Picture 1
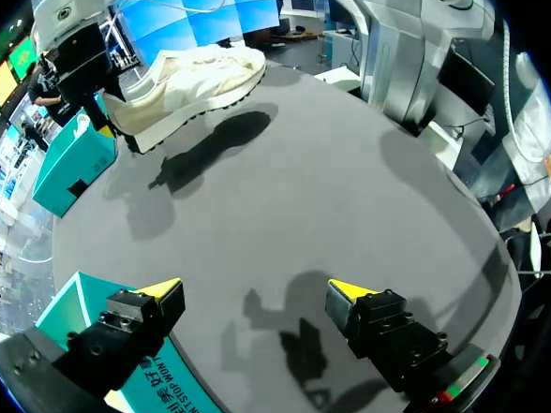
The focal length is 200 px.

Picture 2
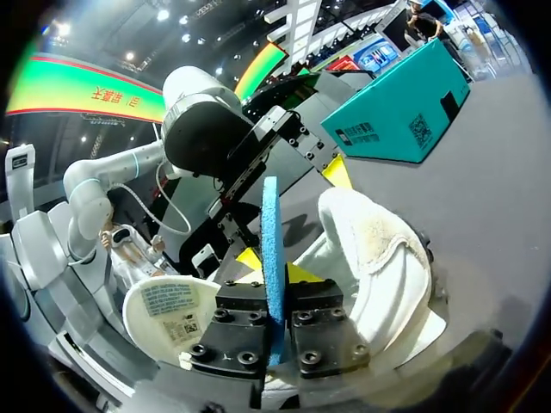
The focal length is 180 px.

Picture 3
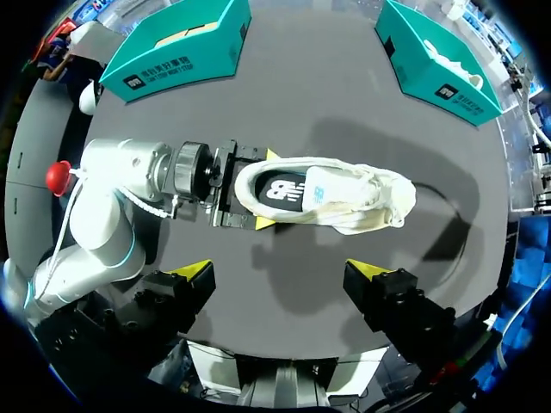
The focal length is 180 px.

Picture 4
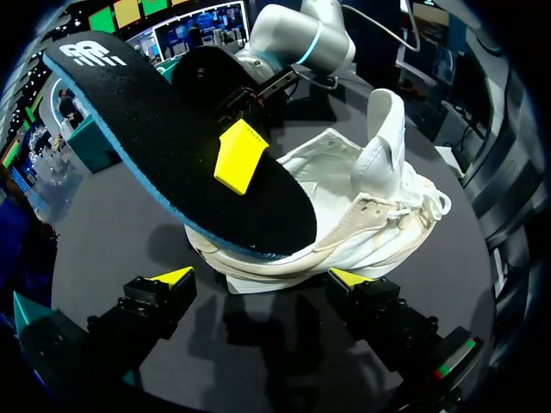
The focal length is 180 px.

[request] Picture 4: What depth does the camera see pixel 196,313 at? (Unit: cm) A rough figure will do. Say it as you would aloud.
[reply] Sixteen centimetres
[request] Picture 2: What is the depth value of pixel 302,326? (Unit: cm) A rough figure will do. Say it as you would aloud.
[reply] Six centimetres
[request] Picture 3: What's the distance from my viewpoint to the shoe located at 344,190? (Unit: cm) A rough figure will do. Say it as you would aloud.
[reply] Twenty-one centimetres
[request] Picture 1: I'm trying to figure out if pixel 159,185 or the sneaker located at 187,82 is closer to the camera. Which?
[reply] The sneaker located at 187,82
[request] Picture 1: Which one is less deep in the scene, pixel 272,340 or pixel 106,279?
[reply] Pixel 272,340
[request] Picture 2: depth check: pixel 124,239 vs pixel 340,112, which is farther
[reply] Pixel 124,239
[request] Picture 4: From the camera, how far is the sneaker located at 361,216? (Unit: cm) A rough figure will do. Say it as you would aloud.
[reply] Ten centimetres
